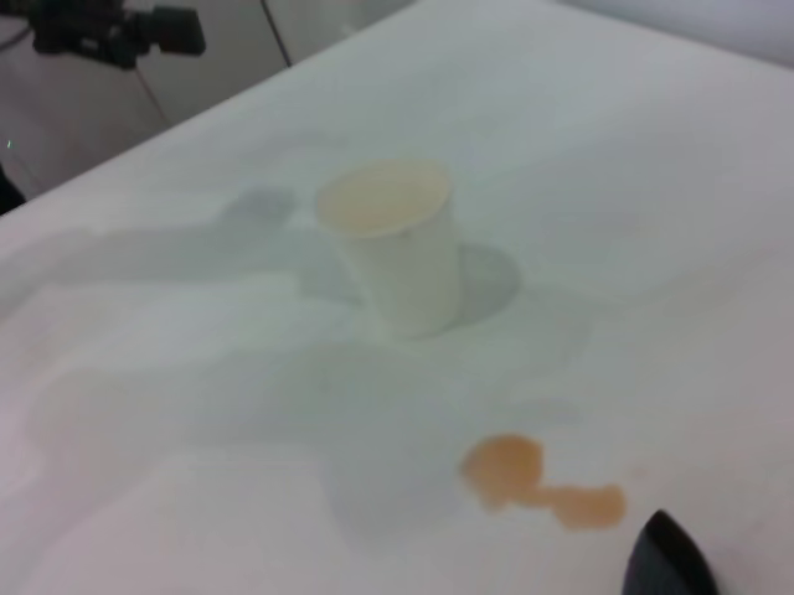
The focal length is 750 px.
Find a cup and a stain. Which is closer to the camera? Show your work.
Cup: at (387, 211), depth ≈ 40.9 cm
Stain: at (503, 467), depth ≈ 34.7 cm
Comparison: 34.7 < 40.9
Closer to the camera: stain
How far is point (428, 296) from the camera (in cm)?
40.3
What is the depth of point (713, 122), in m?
0.50
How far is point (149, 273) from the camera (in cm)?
54.4
